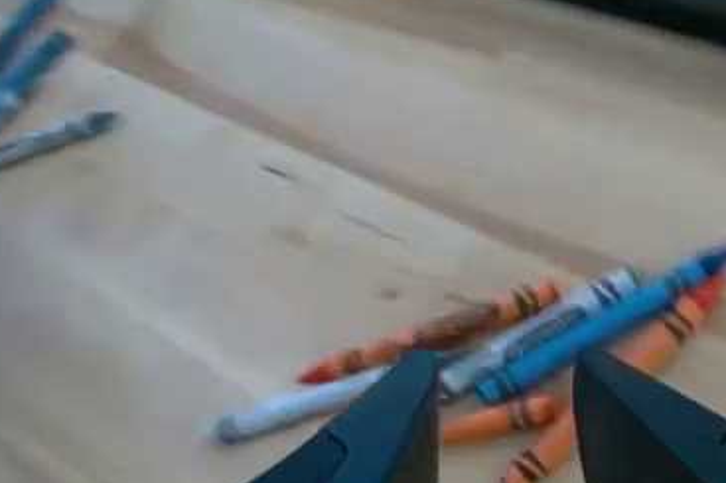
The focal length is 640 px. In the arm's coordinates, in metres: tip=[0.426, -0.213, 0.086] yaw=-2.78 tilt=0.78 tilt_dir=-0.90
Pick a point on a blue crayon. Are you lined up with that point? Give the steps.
Blue crayon: at (529, 369)
Spot straight below the gripper: (582, 434)
Gap right in the picture ≈ -0.013 m
Gap up in the picture ≈ 0.019 m
Picture right, in the arm's axes = (cos(yaw), sin(yaw)) = (cos(-2.78), sin(-2.78)) = (-0.935, -0.354)
Picture up, in the arm's axes = (-sin(yaw), cos(yaw)) = (0.354, -0.935)
Move = gap right × picture right + gap up × picture up = -0.013 × (-0.935, -0.354) + 0.019 × (0.354, -0.935) = (0.019, -0.013) m
Goal = tip + move = (0.426, -0.213) + (0.019, -0.013) = (0.445, -0.226) m
Length of the move = √(0.019² + (-0.013)²) = 0.023 m
Lined up (within 0.02 m)? 0.023 ≥ 0.02, so no
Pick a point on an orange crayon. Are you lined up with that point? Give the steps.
Orange crayon: at (480, 320)
Spot straight below the gripper: (582, 434)
Gap right in the picture ≈ -0.029 m
Gap up in the picture ≈ 0.037 m
Picture right, in the arm's axes = (cos(yaw), sin(yaw)) = (cos(-2.78), sin(-2.78)) = (-0.935, -0.354)
Picture up, in the arm's axes = (-sin(yaw), cos(yaw)) = (0.354, -0.935)
Move = gap right × picture right + gap up × picture up = -0.029 × (-0.935, -0.354) + 0.037 × (0.354, -0.935) = (0.040, -0.024) m
Goal = tip + move = (0.426, -0.213) + (0.040, -0.024) = (0.466, -0.237) m
Length of the move = √(0.040² + (-0.024)²) = 0.047 m
Lined up (within 0.02 m)? 0.047 ≥ 0.02, so no
